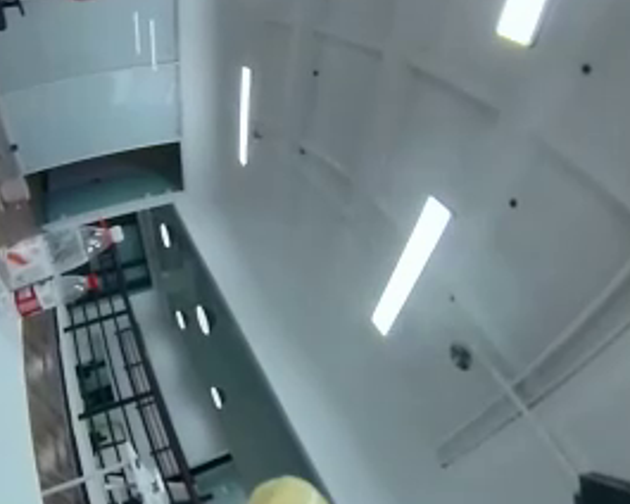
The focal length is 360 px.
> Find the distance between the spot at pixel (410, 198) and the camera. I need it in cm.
350.7 cm
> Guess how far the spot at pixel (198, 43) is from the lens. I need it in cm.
454.7 cm
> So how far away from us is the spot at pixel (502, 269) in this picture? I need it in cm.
270.6 cm
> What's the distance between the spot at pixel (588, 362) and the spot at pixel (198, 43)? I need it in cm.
530.8 cm
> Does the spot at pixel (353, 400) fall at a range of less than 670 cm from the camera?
yes
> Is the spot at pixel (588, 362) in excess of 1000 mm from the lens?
yes
